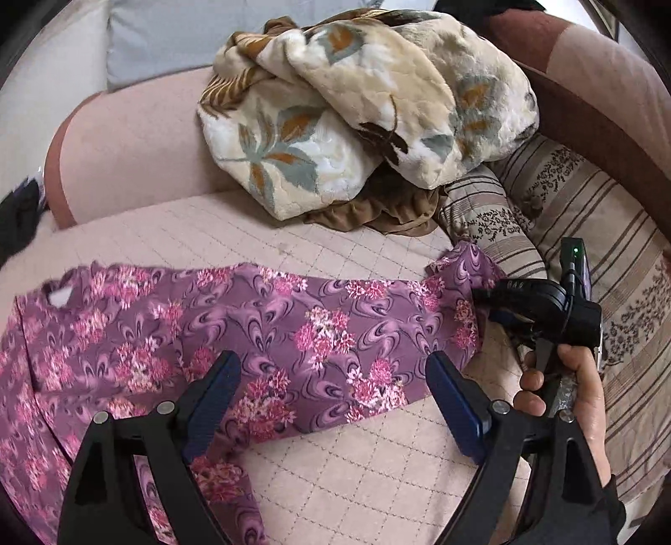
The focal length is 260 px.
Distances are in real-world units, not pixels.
* **the point at (x=297, y=137)–the point at (x=182, y=431) distance:** 12.2 inches.
* **the point at (x=195, y=339) distance to camera:** 8.4 inches.
* **shallower of the point at (x=295, y=417) and the point at (x=297, y=137):** The point at (x=295, y=417).
* **the point at (x=182, y=431) depth:** 2.3 inches.
* **front-most of the point at (x=344, y=167), the point at (x=485, y=419):** The point at (x=485, y=419).
* **camera depth of the point at (x=226, y=187):** 15.6 inches.
* **line length the point at (x=195, y=339) to the point at (x=344, y=167):** 9.8 inches.
* **the point at (x=295, y=417) → the point at (x=485, y=419) length:** 6.8 inches.
